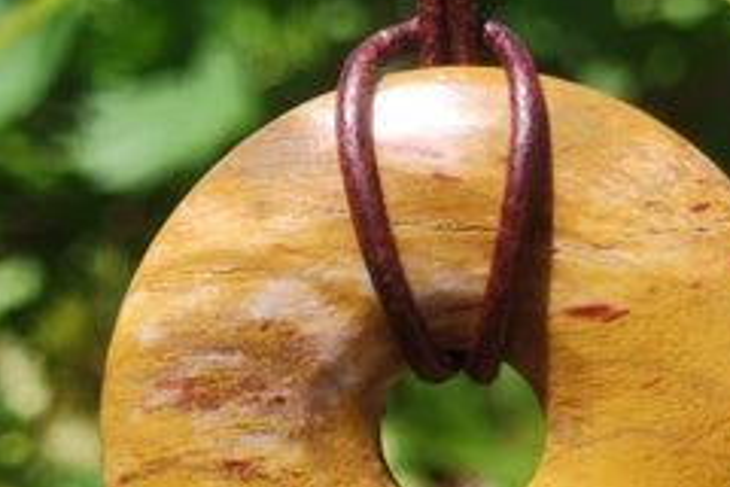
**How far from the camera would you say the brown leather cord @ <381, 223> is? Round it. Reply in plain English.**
The photo places the brown leather cord @ <381, 223> at a depth of 14 cm.

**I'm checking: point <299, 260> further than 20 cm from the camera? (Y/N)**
N

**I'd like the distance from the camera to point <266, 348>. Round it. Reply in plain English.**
Point <266, 348> is at a depth of 14 cm.

